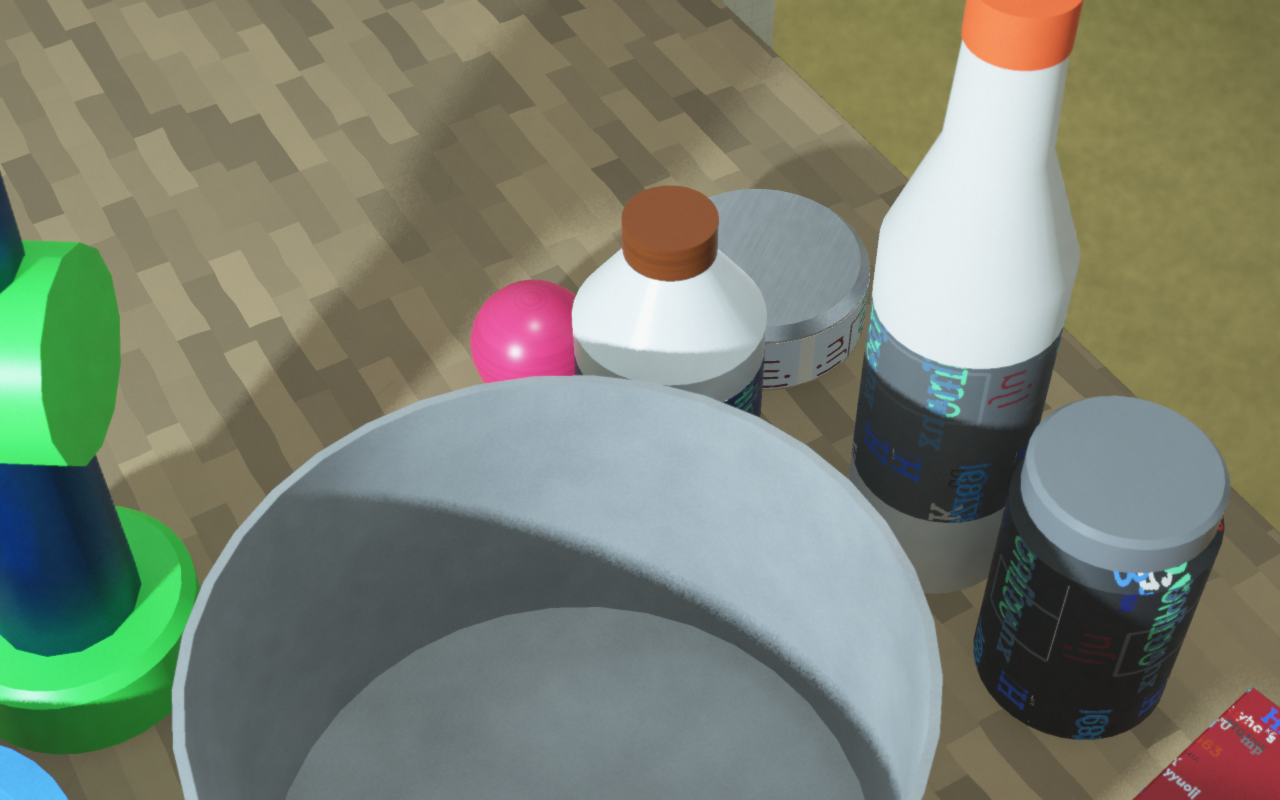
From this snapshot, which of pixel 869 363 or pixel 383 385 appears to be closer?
pixel 869 363

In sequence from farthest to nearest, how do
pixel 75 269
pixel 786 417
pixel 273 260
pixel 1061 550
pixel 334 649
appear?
pixel 273 260 → pixel 786 417 → pixel 334 649 → pixel 1061 550 → pixel 75 269

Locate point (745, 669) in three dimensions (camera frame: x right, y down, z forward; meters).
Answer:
(0.035, 0.090, 0.589)

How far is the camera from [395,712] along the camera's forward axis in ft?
1.900

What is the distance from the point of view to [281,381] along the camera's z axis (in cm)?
68.4

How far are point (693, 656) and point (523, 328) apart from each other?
13.6 centimetres

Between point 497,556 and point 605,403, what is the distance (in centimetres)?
7.9

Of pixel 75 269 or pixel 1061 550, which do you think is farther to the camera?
pixel 1061 550

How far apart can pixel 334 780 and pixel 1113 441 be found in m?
0.265

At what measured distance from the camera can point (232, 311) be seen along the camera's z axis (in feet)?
2.328

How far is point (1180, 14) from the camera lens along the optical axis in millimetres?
2169

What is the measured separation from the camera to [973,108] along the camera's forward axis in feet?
1.577

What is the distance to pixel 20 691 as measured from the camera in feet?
1.803

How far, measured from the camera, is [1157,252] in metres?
1.885

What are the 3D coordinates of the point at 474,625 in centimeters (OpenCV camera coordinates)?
(-5.7, 7.7, 60.2)

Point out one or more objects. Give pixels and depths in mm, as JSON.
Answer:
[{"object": "jar", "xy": [1099, 565], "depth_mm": 506}, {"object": "bottle", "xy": [970, 298], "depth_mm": 510}]

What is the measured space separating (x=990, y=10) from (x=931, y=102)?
1639 millimetres

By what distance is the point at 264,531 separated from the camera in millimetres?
498
